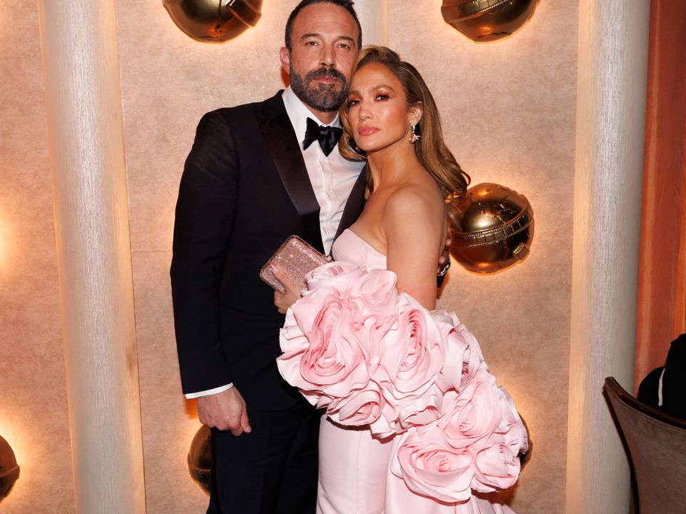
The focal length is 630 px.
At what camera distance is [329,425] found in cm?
195

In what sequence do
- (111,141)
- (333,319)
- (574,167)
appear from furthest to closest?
1. (574,167)
2. (111,141)
3. (333,319)

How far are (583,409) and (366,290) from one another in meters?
1.91

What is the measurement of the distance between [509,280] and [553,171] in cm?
57

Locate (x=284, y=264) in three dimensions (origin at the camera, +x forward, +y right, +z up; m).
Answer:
(1.93, -0.18, -0.02)

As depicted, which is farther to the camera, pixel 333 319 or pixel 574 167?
pixel 574 167

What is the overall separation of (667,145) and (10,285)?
10.5 feet

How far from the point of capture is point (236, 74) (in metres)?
2.85

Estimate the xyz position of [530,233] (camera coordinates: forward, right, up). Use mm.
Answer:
(2751, 822, 102)

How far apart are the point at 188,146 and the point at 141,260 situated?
0.57 meters

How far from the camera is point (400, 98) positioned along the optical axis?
2.03m

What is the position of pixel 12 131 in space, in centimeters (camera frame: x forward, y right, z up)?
(273, -145, 55)

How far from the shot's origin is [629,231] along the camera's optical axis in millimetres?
2883

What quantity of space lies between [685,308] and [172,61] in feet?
9.26

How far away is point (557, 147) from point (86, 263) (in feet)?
7.35

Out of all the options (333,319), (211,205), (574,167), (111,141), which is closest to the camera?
(333,319)

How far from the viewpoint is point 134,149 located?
2830 millimetres

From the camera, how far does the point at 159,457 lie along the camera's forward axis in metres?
3.01

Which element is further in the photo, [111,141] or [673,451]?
[111,141]

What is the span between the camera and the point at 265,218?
82.8 inches

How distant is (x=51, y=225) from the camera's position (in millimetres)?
2787

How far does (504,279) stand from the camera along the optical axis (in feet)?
10.2

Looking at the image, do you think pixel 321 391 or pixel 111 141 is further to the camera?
pixel 111 141
